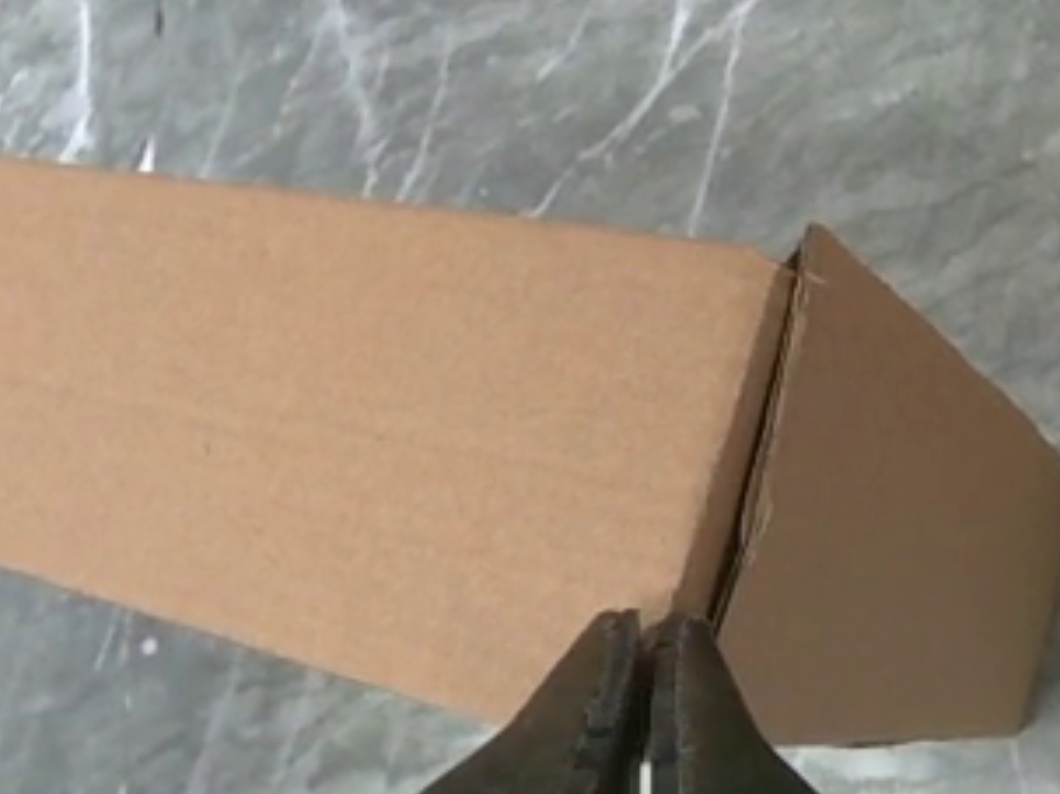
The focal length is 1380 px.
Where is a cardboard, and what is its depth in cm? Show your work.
Location: (379, 445)
Opposite edges: (282, 652), (328, 199)
Size in pixels = √((328 - 282)² + (652 - 199)²) = 455 px
Physical size ≈ 5.9 cm
Distance from the camera = focal length × physical size / size in pixels = 1380 × 5.9 / 455 = 17.9 cm
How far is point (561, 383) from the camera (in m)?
0.16
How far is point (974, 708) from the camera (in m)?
0.27
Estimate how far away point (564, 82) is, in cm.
40.1
